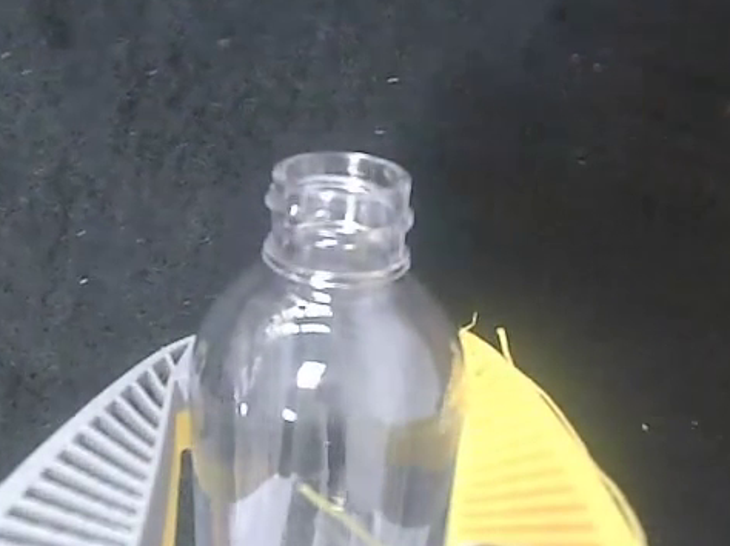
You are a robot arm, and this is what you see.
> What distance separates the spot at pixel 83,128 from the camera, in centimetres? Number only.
16.5
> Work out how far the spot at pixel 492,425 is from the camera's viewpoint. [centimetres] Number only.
10.9
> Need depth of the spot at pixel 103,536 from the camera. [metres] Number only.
0.083
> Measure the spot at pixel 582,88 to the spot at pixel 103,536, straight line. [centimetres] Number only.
14.4
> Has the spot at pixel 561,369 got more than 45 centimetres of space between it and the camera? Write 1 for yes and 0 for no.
0
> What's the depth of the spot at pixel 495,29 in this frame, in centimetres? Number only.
16.8
